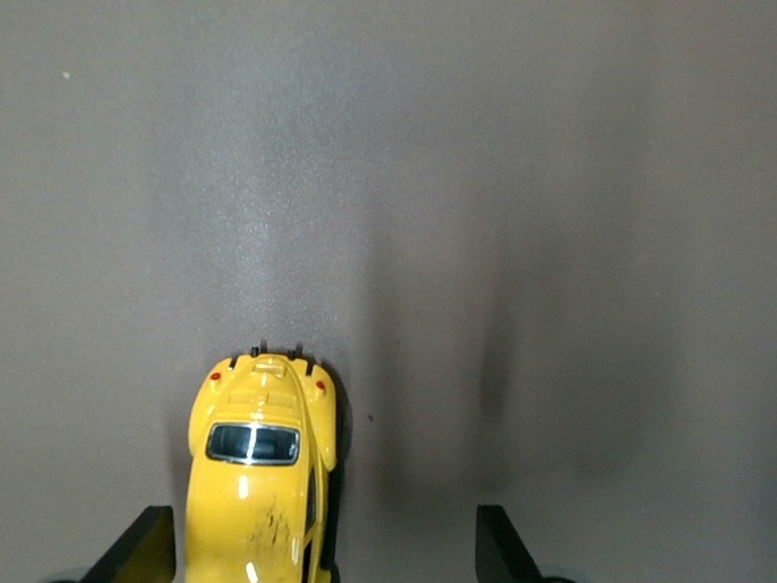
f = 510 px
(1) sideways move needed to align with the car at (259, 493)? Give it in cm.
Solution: Left 1.5 centimeters.
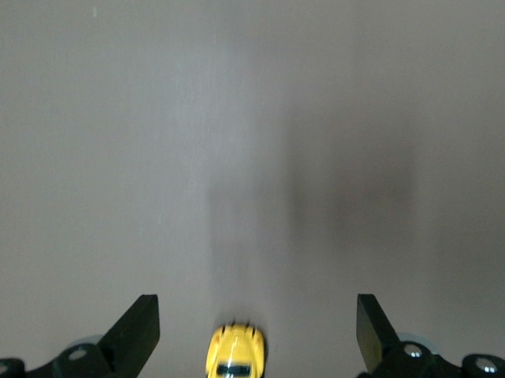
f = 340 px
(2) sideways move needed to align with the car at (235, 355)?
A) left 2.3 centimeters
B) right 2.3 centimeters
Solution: A
